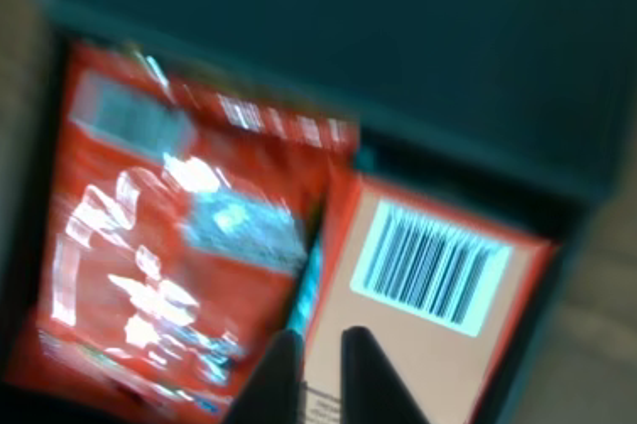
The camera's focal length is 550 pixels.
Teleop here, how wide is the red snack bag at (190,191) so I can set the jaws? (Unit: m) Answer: 0.098
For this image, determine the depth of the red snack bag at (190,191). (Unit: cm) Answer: 20.1
